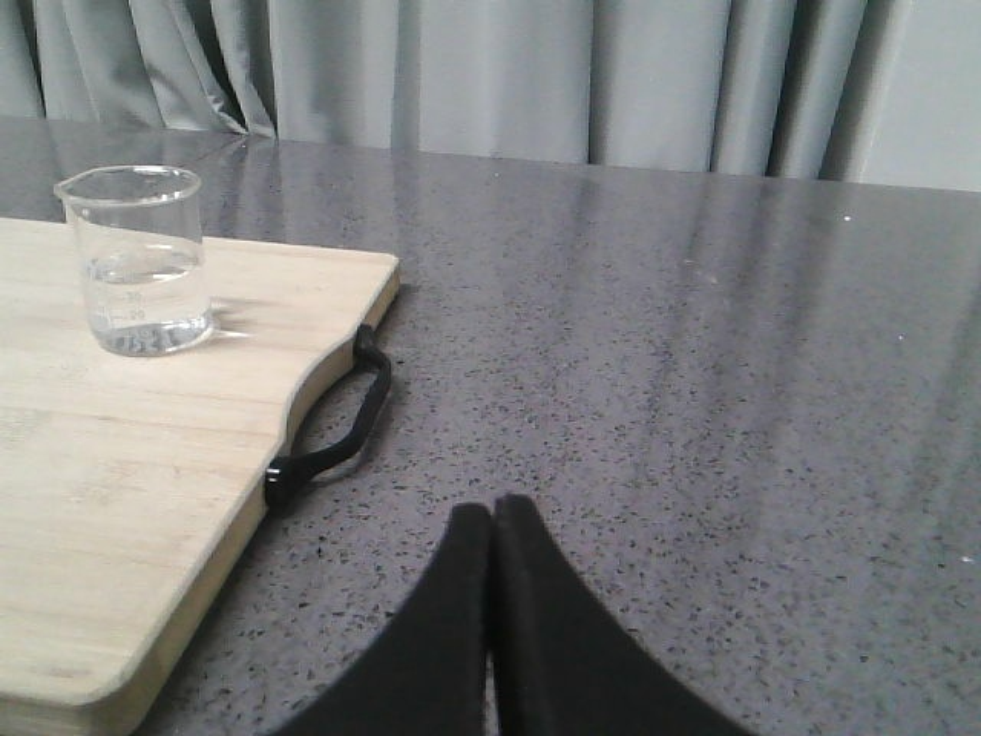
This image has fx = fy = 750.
How far should I advance the hand so its fingertips are level with the black handle at (287, 474)? [cm] Roughly is fine. 10
The wooden board at (134, 459), left of the hand or right of it? left
I need to center on the black handle at (287, 474). Shift left or right? left
Along the approach vector, what's the offset from the TCP to the wooden board at (134, 459)? [cm] Roughly is fine. 11
